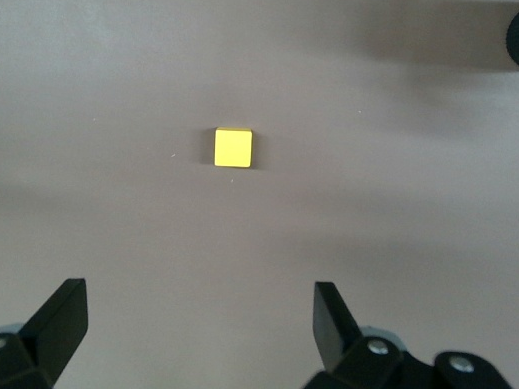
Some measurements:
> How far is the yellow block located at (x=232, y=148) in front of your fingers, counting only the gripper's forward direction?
375 mm
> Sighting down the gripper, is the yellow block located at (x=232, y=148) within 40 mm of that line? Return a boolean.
true
